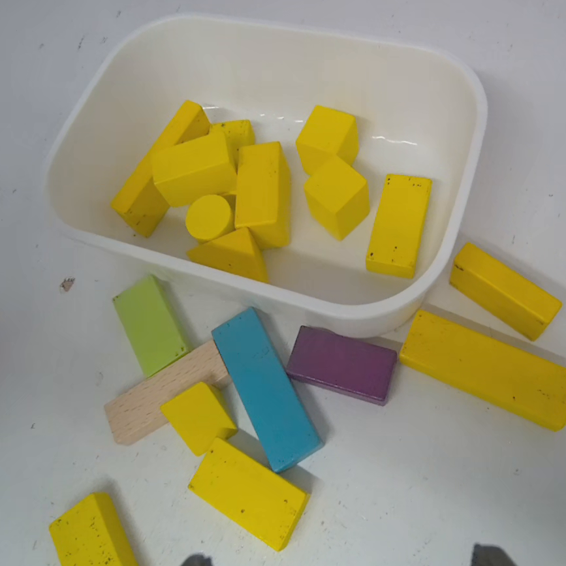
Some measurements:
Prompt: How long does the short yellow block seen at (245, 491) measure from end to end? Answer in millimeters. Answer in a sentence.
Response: I make the short yellow block seen at (245, 491) about 60 mm.

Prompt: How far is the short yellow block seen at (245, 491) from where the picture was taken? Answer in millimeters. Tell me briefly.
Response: Roughly 235 mm.

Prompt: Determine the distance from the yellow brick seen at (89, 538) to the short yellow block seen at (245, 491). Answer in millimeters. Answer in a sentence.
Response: My estimate is 92 mm.

